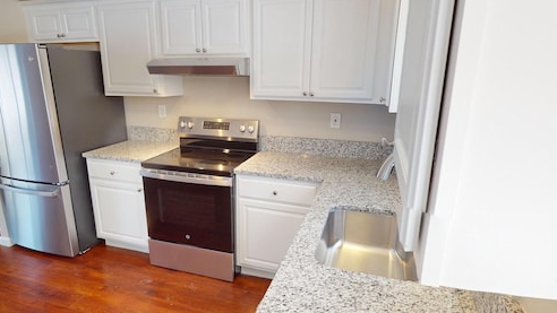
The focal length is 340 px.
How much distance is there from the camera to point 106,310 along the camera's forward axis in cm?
211

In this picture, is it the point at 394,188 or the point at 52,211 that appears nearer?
the point at 394,188

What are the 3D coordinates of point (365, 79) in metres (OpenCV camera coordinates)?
(0.55, -0.49, 2.20)

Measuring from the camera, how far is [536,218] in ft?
1.03

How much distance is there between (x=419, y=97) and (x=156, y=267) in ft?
8.84

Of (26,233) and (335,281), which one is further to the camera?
(26,233)

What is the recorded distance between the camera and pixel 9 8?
107 inches

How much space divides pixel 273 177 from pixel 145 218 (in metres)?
1.16

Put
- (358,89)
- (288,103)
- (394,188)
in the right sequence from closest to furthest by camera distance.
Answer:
(394,188), (358,89), (288,103)

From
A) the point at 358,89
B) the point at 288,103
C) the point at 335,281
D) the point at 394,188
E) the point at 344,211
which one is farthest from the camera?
the point at 288,103

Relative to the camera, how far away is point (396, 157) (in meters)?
0.55

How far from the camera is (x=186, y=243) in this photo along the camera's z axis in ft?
8.14

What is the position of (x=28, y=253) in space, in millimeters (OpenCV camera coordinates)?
(-2161, 843, 2758)

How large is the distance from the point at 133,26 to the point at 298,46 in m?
1.30

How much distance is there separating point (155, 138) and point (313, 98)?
1567 mm

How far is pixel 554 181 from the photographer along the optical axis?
0.30 m

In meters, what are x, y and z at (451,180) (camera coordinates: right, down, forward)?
(0.15, 0.02, 0.31)

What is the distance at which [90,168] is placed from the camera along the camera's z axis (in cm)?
267

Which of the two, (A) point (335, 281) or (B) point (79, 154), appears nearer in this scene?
(A) point (335, 281)

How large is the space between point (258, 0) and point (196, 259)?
1.89 m

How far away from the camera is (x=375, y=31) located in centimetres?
211

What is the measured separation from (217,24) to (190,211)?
1351 mm

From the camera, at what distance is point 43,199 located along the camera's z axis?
2.57 m
